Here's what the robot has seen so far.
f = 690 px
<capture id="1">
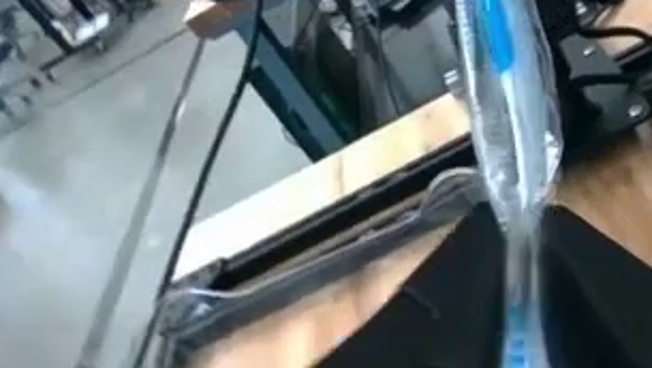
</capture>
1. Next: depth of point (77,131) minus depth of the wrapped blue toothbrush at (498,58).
4.47 metres
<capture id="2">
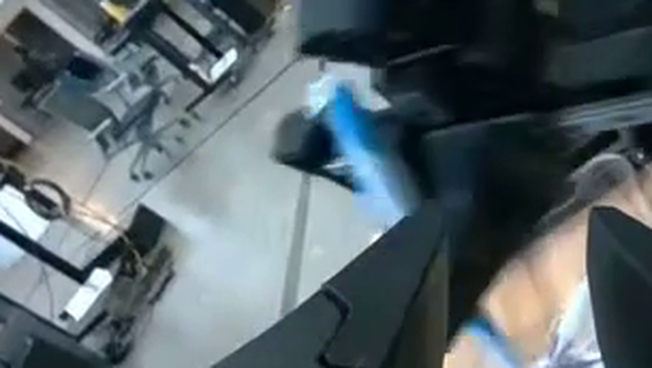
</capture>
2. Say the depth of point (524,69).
0.24 metres
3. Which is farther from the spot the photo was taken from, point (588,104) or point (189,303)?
Point (189,303)
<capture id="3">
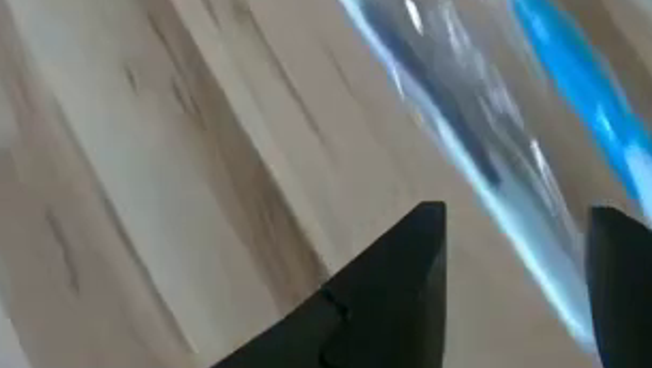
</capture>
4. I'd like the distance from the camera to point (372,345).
0.07 metres
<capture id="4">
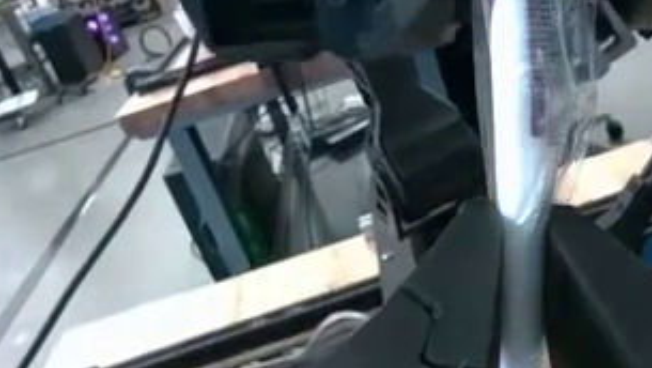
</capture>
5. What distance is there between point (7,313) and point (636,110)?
2.61 metres
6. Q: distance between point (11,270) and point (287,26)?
3.54 metres
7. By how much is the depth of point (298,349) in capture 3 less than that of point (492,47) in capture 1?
0.04 metres
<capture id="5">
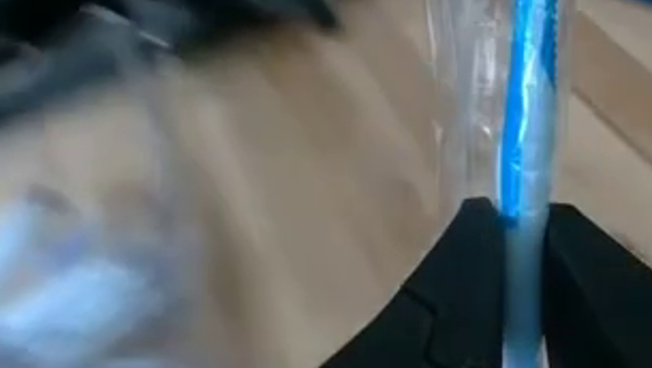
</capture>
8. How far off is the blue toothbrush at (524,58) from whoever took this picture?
0.09 metres
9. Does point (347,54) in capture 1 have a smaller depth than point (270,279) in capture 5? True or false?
False
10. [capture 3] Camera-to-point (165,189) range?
0.21 metres
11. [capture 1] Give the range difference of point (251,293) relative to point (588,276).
0.53 metres
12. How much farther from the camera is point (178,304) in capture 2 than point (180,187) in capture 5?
3.53 metres
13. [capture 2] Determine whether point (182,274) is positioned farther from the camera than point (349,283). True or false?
True
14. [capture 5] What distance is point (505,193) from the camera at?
0.10 metres
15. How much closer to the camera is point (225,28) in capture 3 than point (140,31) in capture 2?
5.57 metres
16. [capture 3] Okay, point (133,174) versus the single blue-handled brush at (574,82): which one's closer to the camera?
The single blue-handled brush at (574,82)
